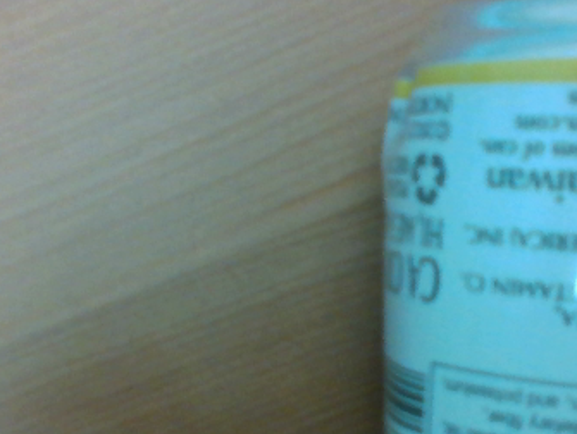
For this image, determine the depth of point [286, 379]. Don't use digits.
Answer: Fourteen centimetres.
For this image, determine the depth of point [288, 324]. Don't use digits.
Answer: Fourteen centimetres.
For this image, determine the depth of point [35, 40]. Don't use digits.
Answer: Thirteen centimetres.
For this image, determine the depth of point [279, 391]. Don't use digits.
Answer: Fourteen centimetres.
For this image, determine the depth of point [109, 83]. Don't use digits.
Answer: Thirteen centimetres.
For this image, determine the depth of point [455, 166]. Don't use digits.
Answer: Ten centimetres.
I want to know how far point [221, 88] is from the camera. Don't use digits.
Answer: Thirteen centimetres.
